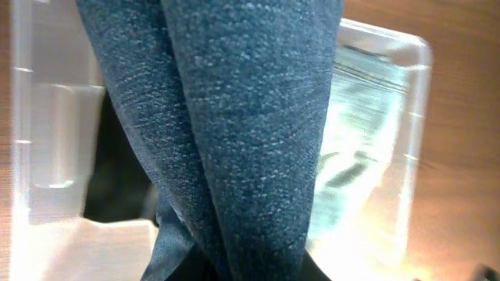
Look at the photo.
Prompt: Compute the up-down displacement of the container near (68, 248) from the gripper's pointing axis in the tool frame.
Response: Down 18.4 cm

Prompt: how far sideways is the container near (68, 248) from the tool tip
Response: Left 22.6 cm

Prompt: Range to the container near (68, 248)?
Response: Approximately 31.1 cm

